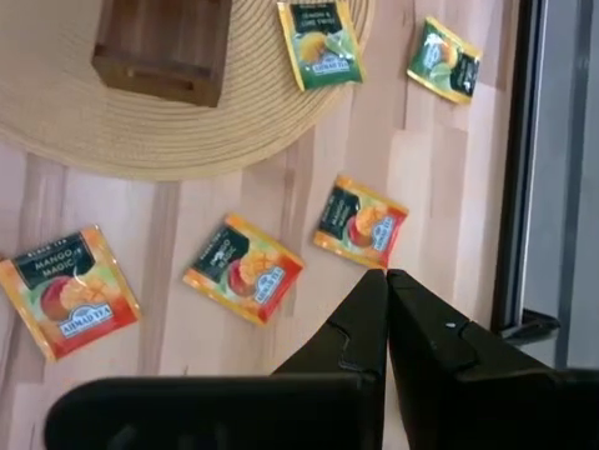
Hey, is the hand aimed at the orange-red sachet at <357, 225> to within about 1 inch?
No

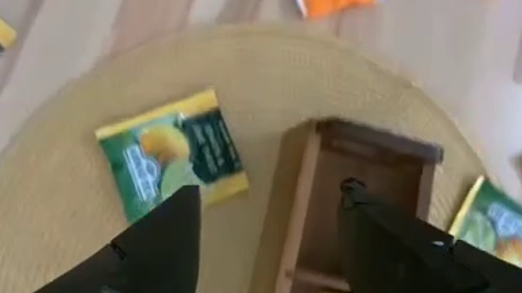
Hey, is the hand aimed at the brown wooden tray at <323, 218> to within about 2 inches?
No

